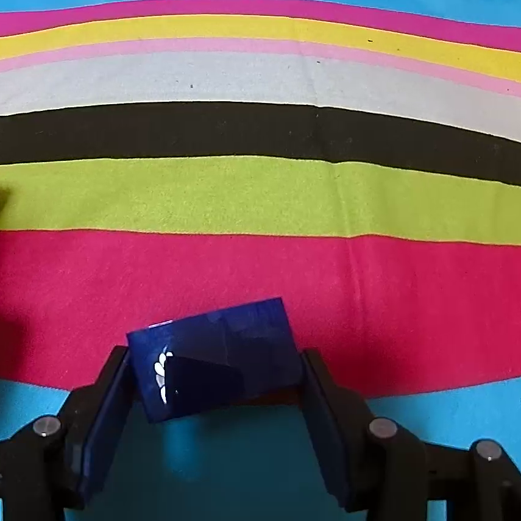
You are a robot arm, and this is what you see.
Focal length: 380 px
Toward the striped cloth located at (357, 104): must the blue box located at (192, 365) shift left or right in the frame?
right
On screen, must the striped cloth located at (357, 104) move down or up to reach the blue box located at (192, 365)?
down
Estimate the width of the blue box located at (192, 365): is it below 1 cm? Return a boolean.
false
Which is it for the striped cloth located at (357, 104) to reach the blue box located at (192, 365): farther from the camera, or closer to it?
closer
